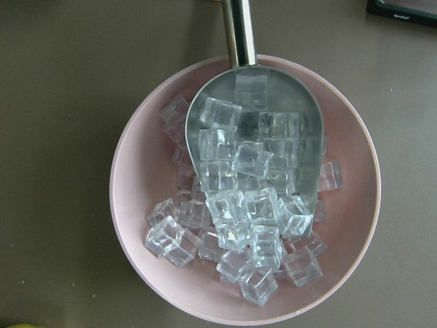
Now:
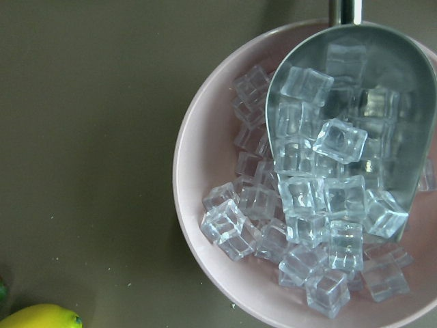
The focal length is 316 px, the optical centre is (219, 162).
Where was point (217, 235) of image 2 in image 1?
[161, 249]
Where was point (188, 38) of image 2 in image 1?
[120, 63]
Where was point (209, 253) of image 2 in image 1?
[153, 267]
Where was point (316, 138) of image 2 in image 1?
[233, 158]
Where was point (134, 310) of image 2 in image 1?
[101, 318]
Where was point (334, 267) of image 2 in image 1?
[259, 265]
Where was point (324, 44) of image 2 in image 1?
[230, 78]
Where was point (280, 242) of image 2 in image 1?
[217, 246]
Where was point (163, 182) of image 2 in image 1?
hidden
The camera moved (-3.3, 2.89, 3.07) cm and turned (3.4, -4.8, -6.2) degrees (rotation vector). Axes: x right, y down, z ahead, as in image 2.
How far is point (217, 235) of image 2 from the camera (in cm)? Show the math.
In image 1: (161, 249)
Lens distortion: small
Corrected for the turn = (161, 249) rotated by (-3.4, 4.8, 6.2) degrees = (177, 263)
Disparity in x = 177 - 217 = -40 px
Pixels from centre = 177 - 219 = -42 px
Depth = (focal length · move right - pixels from centre · move ahead) / disparity = (316 · (-3.3) - (-42) · 3.07) / (-40) = (-1042.8 - (-128.94)) / (-40) = -913.86 / (-40) = 22.8 cm
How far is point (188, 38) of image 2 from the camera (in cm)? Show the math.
In image 1: (120, 63)
Lens distortion: small
Corrected for the turn = (120, 63) rotated by (-3.4, 4.8, 6.2) degrees = (160, 77)
Disparity in y = 77 - 38 = 39 px
Pixels from centre = 77 - 162 = -85 px
Depth = (focal length · move down - pixels from centre · move ahead) / disparity = (316 · 2.89 - (-85) · 3.07) / 39 = (913.24 - (-260.95)) / 39 = 1174.19 / 39 = 30.1 cm
